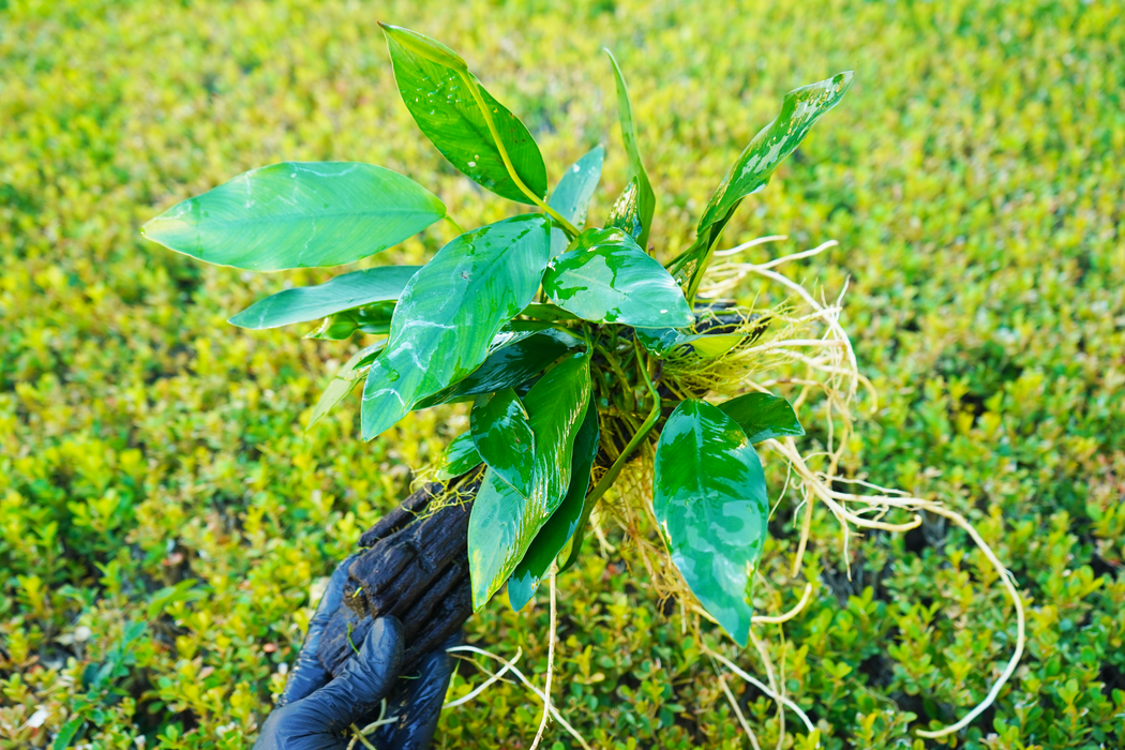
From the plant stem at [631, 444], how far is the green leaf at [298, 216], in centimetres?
17.2
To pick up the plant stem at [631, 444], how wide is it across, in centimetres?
0.5
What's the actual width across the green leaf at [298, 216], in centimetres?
4.4
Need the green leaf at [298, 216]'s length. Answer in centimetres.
12.8
